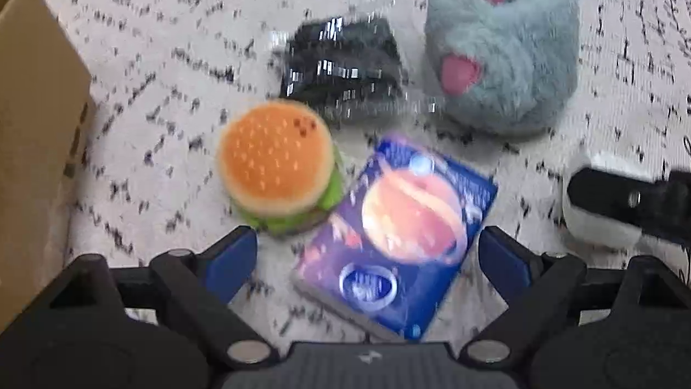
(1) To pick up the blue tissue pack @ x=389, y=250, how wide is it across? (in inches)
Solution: approx. 1.9 in
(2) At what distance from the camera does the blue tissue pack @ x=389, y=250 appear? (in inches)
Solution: approx. 5.3 in
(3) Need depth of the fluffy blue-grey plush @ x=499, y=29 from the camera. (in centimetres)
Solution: approx. 15.4 cm
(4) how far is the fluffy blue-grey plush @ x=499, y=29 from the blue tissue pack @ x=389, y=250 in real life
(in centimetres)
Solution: approx. 9.5 cm
